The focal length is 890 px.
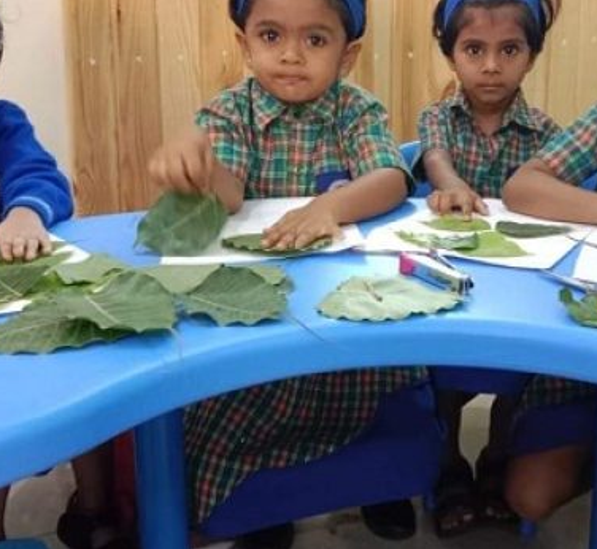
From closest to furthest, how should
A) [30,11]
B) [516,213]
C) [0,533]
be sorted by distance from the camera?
[516,213], [0,533], [30,11]

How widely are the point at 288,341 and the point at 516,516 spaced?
95 cm

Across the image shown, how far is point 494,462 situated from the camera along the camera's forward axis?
1629 millimetres

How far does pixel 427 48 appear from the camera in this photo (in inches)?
94.7

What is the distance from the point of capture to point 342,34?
1403 millimetres

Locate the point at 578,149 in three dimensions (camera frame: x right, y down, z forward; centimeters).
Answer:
(44, -19, 136)

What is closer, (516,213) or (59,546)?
(516,213)

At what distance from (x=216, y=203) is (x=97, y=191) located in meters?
1.18

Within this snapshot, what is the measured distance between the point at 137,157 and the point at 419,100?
0.79 metres

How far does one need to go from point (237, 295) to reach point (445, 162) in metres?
0.81

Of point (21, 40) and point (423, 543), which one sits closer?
point (423, 543)

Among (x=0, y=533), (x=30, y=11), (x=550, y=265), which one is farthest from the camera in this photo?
(x=30, y=11)

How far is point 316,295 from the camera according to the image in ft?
2.92

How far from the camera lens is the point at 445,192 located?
1276 millimetres

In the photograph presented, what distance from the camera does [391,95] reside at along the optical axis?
2.42m

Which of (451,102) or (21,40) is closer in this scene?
(451,102)

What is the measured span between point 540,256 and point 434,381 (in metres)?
0.47

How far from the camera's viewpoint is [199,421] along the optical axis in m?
1.35

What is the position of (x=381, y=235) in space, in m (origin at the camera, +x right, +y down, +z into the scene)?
(0.11, -0.05, 1.12)

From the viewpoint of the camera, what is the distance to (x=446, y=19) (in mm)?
1665

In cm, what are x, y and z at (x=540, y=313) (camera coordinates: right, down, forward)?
(23, 4, 83)

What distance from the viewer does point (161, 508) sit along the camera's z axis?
127 cm

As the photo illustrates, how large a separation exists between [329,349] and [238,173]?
67 cm
